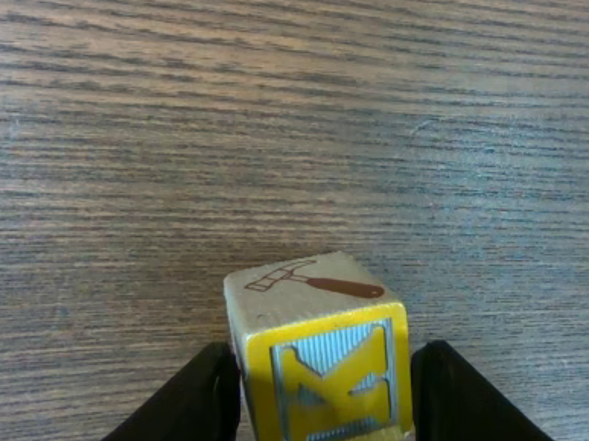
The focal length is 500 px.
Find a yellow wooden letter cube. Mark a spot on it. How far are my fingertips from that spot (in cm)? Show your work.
Where the fingertips would meet: pixel (328, 369), depth ~ 9.5 cm
Yellow wooden letter cube: pixel (317, 315), depth ~ 8.4 cm
Ahead = object depth - fingertip depth = 8.4 - 9.5 = -1.1 cm
Right of the fingertips ~ -0.2 cm
Down from the fingertips ~ -1.3 cm
Straight-line distance = sqrt(ahead**2 + right**2 + down**2) = sqrt((-1.1)**2 + (-0.2)**2 + (-1.3)**2) = 1.7 cm
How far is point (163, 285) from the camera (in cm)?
10.7
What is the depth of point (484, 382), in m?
0.075
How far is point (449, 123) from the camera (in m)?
0.120
